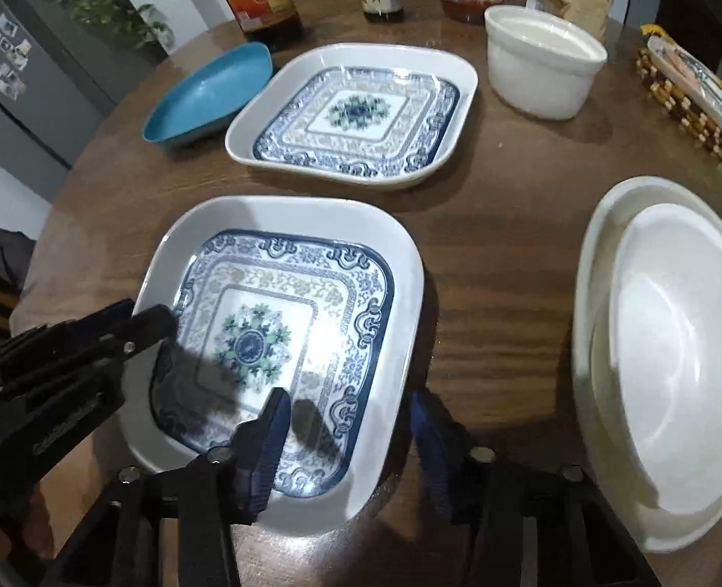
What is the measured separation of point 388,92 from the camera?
7.60 inches

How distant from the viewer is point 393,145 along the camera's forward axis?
0.172m

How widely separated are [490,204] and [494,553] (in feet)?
0.504

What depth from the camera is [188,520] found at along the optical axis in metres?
0.046

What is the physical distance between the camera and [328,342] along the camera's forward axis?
13.7cm

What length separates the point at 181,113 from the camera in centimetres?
23.9

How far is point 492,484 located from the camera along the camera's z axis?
60mm

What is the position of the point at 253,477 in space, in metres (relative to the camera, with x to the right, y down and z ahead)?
(-0.027, 0.046, 0.065)

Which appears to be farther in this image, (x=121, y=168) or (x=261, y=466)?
(x=121, y=168)

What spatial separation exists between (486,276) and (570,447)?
90mm

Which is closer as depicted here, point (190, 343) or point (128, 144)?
point (190, 343)

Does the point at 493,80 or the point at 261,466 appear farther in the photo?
the point at 493,80

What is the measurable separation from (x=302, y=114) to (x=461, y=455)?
0.735 ft

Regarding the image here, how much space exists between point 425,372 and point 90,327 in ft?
0.565

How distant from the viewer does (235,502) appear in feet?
0.189

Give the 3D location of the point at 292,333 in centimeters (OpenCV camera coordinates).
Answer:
(-3.2, 1.8, 14.1)

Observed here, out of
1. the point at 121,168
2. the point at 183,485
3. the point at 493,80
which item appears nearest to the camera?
the point at 183,485

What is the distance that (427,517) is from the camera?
0.349 ft

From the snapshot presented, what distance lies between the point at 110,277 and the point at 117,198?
0.094 m

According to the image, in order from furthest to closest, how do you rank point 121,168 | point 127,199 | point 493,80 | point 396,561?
point 121,168 → point 127,199 → point 493,80 → point 396,561

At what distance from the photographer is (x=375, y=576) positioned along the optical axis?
3.87 inches

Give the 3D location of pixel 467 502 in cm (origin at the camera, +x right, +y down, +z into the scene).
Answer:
(2.5, 4.7, 5.7)

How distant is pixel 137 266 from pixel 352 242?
0.518 feet
